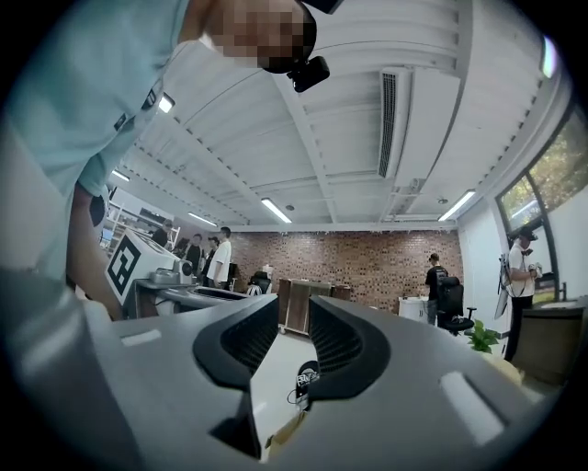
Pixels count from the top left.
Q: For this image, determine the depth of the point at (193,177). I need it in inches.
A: about 109.1 in
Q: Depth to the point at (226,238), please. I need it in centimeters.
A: about 236.8 cm
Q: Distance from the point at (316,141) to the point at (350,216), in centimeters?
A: about 241.2 cm
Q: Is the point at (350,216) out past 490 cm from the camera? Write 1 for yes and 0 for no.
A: 0
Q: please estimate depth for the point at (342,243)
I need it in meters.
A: about 3.590 m
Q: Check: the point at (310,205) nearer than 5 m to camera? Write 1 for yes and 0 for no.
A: 1
